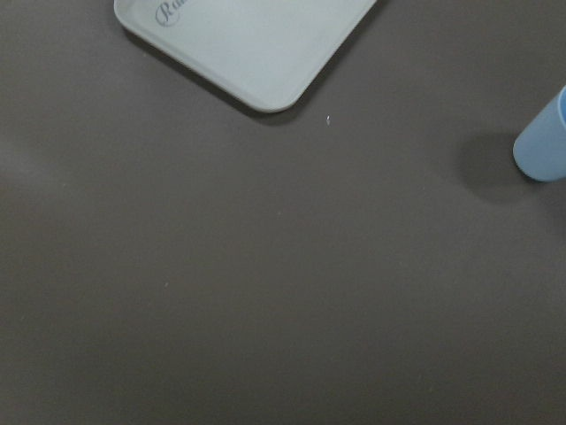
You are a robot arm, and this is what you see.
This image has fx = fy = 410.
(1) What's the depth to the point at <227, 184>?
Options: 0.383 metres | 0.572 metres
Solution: 0.383 metres
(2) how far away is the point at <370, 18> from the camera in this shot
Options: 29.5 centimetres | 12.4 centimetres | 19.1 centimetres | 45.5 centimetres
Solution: 45.5 centimetres
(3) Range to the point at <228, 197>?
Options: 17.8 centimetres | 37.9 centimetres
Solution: 37.9 centimetres
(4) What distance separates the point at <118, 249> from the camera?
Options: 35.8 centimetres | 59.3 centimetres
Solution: 35.8 centimetres
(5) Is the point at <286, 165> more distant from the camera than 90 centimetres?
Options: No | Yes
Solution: No
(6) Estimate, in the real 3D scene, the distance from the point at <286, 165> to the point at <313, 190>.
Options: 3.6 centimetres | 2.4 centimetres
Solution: 3.6 centimetres
